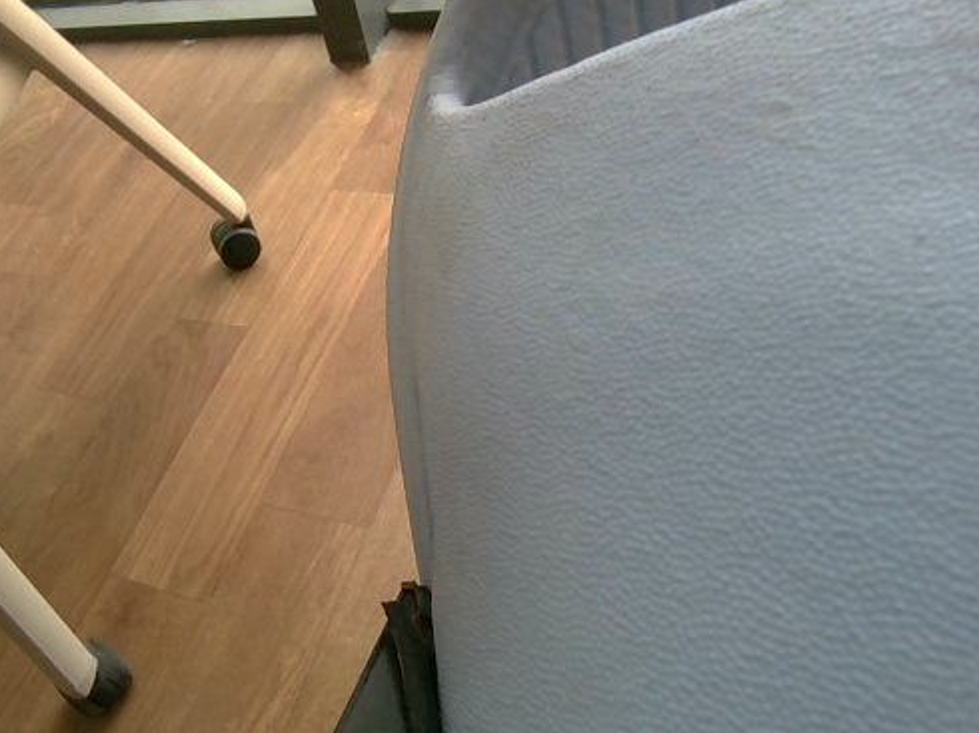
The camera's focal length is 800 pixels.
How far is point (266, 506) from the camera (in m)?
0.729
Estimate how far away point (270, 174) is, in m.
1.043
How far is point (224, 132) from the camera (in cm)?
114.4
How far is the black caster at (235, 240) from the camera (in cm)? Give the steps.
Physical size ≈ 5.7 cm
Opposite edges: (226, 223), (249, 267)
Size in the image = √((249 − 226)² + (267 − 223)²) = 50 px
Distance from the camera = focal length × physical size / size in the image = 800 × 5.7 / 50 = 91.2 cm
